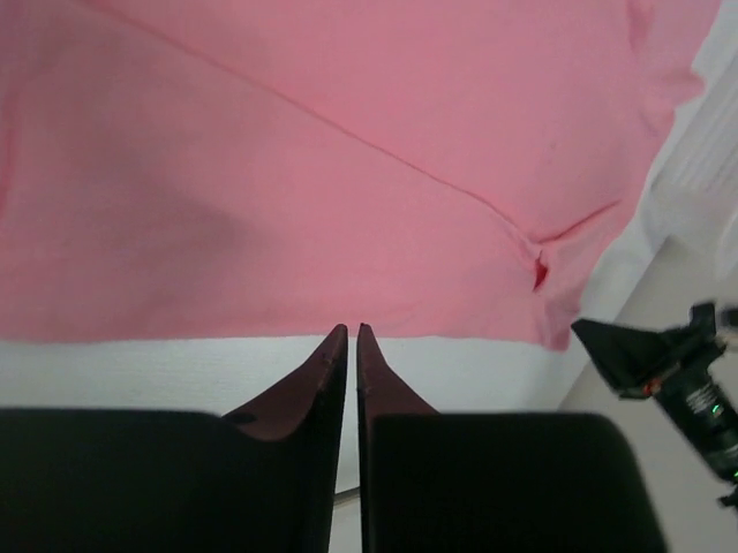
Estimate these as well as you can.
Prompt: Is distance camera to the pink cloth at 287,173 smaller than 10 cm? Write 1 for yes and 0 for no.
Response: 0

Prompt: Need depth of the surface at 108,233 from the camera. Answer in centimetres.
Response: 18.2 cm

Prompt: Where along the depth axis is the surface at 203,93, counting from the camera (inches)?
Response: 7.1 in

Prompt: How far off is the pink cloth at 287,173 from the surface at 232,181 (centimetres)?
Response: 2.9 cm

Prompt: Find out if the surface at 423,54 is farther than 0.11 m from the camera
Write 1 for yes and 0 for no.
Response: 1

